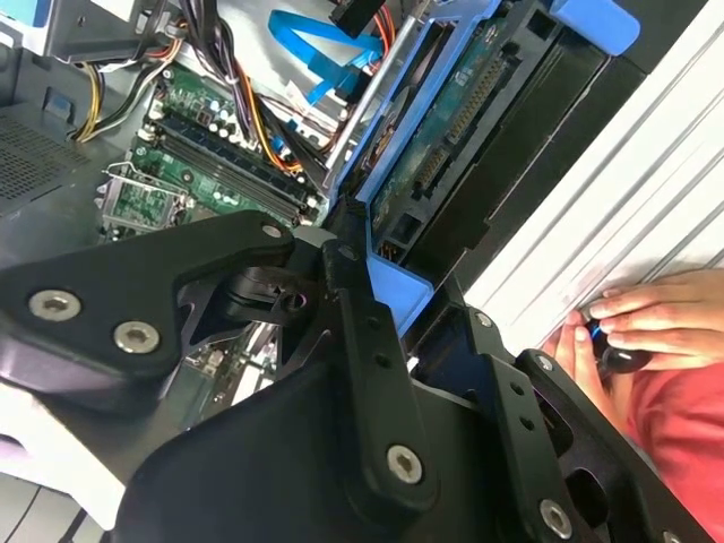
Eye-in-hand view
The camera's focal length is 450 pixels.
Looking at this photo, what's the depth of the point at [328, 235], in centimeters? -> Around 13.0 cm
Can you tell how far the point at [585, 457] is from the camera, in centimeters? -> Around 10.0 cm
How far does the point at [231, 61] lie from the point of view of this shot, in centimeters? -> Around 29.7 cm
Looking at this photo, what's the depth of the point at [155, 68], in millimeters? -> Around 348 mm
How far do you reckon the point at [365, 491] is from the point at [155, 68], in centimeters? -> Around 37.9 cm
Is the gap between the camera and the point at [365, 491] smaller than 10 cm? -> Yes
